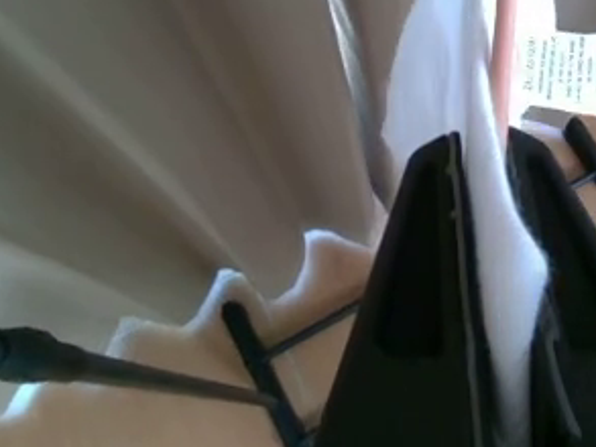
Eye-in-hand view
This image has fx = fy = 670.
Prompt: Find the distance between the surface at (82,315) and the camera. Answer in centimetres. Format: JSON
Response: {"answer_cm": 97.4}

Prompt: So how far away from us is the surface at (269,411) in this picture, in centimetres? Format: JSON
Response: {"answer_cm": 119.2}

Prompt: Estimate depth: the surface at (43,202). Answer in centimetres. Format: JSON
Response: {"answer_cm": 66.9}

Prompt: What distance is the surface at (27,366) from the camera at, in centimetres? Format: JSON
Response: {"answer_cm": 43.6}

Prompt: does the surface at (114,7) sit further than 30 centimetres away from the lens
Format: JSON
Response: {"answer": true}

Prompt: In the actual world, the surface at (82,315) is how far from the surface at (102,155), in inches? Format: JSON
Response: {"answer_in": 15.4}

